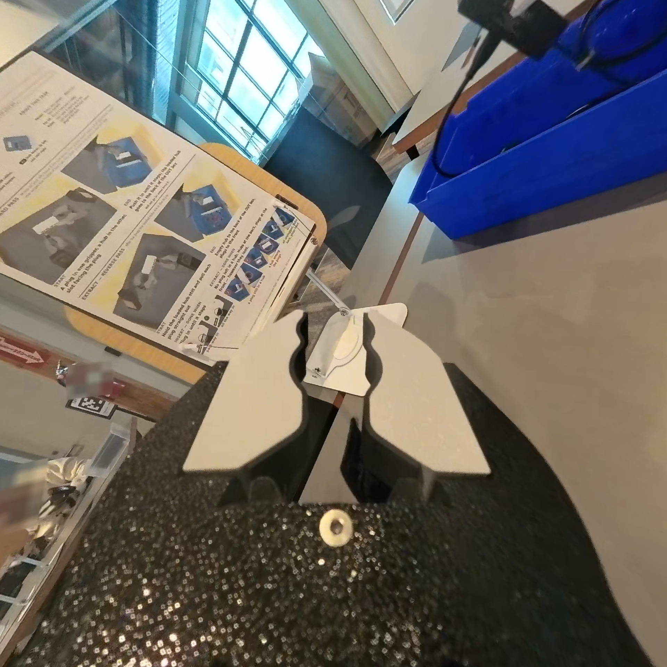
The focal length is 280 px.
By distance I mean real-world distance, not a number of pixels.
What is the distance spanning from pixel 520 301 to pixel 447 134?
34.2cm

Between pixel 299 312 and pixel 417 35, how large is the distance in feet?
15.004

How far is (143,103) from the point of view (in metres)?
4.238

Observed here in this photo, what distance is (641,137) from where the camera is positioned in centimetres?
25.4

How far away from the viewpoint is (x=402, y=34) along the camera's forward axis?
10.413 feet

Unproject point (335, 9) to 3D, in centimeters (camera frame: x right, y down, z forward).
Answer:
(1.7, -352.5, 304.5)

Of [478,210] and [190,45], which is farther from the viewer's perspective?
[190,45]

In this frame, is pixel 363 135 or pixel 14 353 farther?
pixel 363 135

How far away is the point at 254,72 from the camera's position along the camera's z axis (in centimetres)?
427.7

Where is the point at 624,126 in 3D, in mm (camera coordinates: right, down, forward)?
(260, -185, 250)

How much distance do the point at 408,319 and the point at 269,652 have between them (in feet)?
1.391

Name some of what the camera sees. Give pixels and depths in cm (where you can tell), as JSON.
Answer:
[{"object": "black cable", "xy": [436, 151]}, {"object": "grey table", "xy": [541, 361], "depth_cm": 26.6}, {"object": "blue bins", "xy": [541, 180], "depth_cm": 31.9}]

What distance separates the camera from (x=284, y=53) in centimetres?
386.8

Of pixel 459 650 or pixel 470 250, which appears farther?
pixel 470 250

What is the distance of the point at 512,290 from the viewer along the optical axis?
0.329 meters

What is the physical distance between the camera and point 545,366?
26.1 centimetres

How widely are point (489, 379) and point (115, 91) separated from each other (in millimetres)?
5669

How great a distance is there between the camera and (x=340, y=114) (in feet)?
11.699
